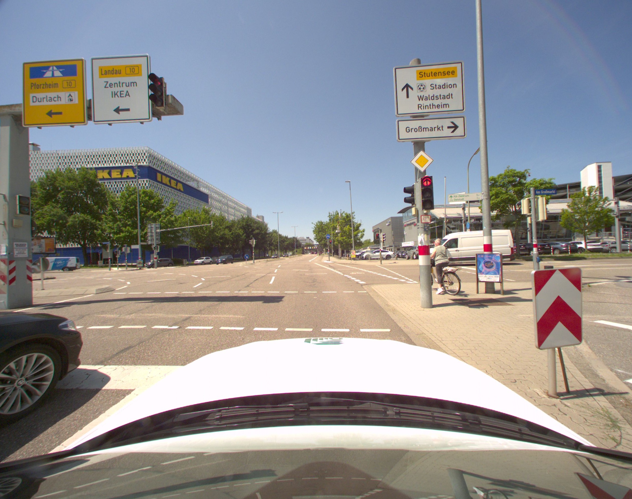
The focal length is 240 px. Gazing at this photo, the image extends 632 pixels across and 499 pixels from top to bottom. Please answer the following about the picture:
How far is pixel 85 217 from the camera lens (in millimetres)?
42805

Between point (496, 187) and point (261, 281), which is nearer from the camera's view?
point (261, 281)

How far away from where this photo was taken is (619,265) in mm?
14036

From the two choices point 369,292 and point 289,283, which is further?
point 289,283

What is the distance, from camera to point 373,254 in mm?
32349

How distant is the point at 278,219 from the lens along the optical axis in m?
51.4

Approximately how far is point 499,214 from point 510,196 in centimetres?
399

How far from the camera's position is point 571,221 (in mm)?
25182

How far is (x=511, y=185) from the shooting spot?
2045 centimetres

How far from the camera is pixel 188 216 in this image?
53389 mm

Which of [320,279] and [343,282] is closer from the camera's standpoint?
[343,282]

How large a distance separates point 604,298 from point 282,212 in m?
48.9

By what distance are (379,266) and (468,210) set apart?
3490 centimetres

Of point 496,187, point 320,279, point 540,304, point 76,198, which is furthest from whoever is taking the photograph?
point 76,198

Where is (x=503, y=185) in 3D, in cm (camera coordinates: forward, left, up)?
(2139, -1659, 556)

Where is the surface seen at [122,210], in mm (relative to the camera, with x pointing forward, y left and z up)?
(42459, 35595, 6738)

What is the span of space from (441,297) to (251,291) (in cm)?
641

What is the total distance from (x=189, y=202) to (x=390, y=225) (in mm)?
66036

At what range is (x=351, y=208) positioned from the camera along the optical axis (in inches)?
1193

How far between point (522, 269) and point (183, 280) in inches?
764

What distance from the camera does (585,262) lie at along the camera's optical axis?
53.6 feet

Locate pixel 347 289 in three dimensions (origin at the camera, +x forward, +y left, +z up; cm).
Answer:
(892, -101, -152)

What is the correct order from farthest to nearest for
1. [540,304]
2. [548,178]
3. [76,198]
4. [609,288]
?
[76,198] > [548,178] > [609,288] > [540,304]
